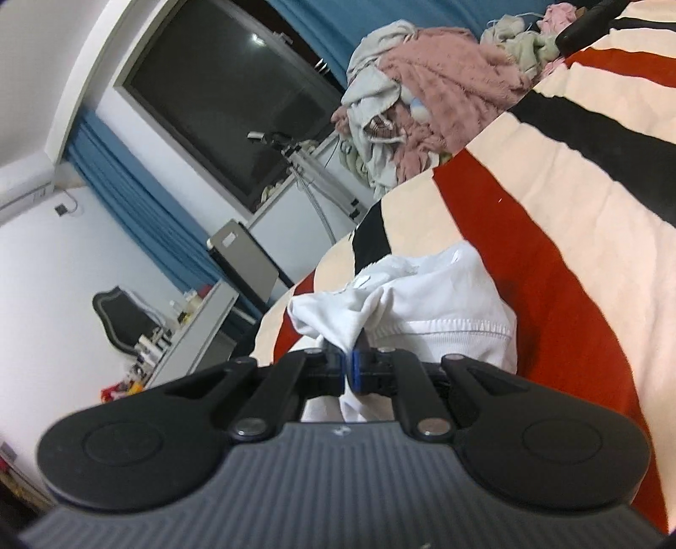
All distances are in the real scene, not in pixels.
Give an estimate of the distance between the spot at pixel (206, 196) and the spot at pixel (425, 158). About 1.43 m.
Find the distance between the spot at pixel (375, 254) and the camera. About 0.52 m.
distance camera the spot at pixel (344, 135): About 1.30 m.
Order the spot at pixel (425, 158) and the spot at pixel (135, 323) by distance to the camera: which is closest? The spot at pixel (425, 158).
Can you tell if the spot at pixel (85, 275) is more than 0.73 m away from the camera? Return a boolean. True
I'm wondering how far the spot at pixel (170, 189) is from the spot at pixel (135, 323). About 0.91 m.
